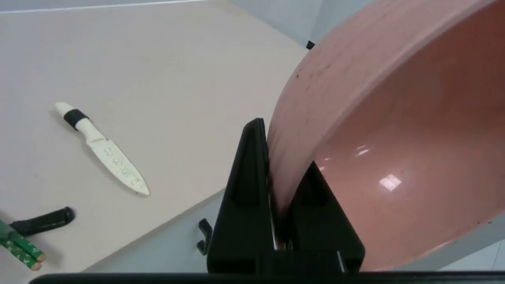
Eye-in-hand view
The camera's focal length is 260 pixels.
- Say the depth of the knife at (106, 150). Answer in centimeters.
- Approximately 32.1 centimeters.
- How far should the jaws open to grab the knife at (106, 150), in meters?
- Approximately 0.024 meters.
